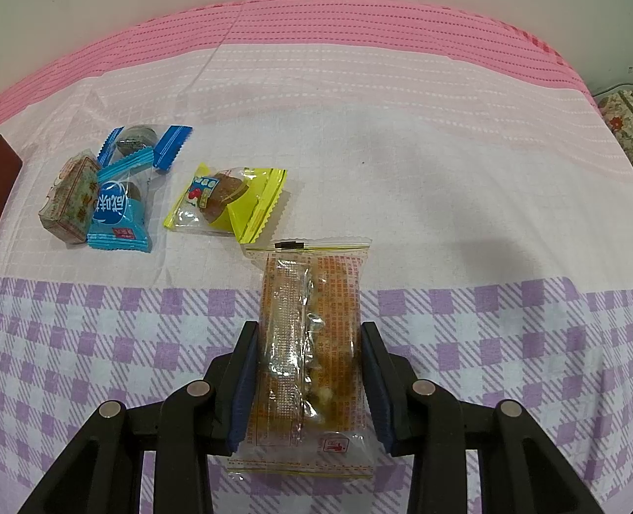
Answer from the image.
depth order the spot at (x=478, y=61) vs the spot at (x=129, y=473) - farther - The spot at (x=478, y=61)
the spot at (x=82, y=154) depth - 13.6 centimetres
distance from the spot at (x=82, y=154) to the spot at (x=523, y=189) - 28.1 centimetres
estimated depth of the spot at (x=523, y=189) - 16.5 centimetres
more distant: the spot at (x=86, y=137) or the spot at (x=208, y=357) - The spot at (x=86, y=137)
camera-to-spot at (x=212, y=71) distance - 21.2 centimetres
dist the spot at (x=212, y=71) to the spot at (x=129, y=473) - 27.0 centimetres
